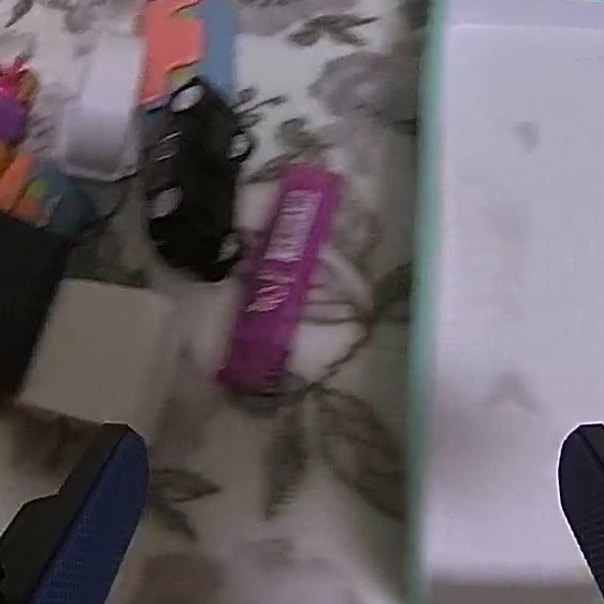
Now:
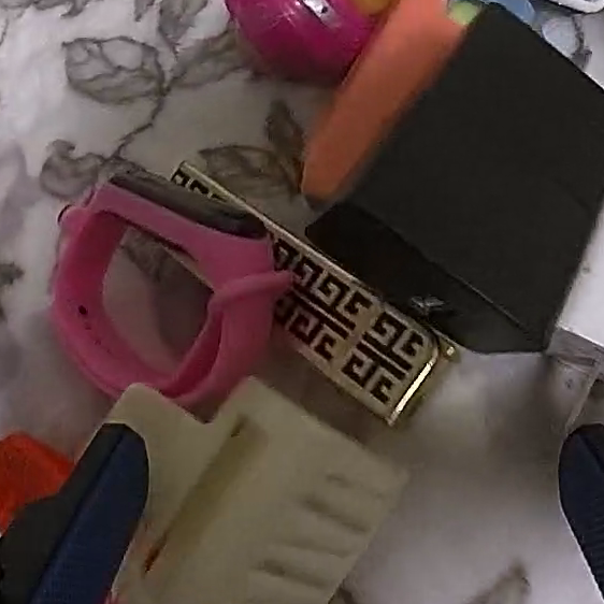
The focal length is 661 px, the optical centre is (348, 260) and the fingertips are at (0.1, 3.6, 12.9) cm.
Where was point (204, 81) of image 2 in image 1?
out of view
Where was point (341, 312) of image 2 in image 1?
out of view
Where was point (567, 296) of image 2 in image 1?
[21, 371]
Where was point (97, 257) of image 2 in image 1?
out of view
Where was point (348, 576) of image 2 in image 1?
out of view
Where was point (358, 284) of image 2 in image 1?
out of view
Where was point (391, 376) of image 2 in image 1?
out of view
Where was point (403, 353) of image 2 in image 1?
out of view
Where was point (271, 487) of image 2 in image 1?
out of view
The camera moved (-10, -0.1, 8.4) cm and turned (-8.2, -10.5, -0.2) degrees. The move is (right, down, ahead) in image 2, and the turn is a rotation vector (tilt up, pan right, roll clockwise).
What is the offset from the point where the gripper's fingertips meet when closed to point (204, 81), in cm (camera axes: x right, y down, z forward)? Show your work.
In image 1: out of view, so can't triangulate
Depth by eye ~ 18.5 cm
Right of the camera ~ -4.2 cm
Down from the camera ~ -5.3 cm
From the fingertips = (right, down, depth) - fingertips = (-4.2, -5.3, 18.5) - (0.1, 3.6, 12.9) = (-4.3, -8.9, 5.6) cm
Between the fingers? no
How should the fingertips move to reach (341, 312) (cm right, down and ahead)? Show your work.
In image 1: out of view, so can't triangulate
Depth by eye ~ 13.1 cm
Right of the camera = (x - centre x) * depth / focal length = (341 - 348) * 13.1 / 661 = -0.1 cm
Down from the camera = (y - centre y) * depth / focal length = (312 - 260) * 13.1 / 661 = 1.0 cm
From the fingertips = (right, down, depth) - fingertips = (-0.1, 1.0, 13.1) - (0.1, 3.6, 12.9) = (-0.2, -2.6, 0.2) cm
Between the fingers? no
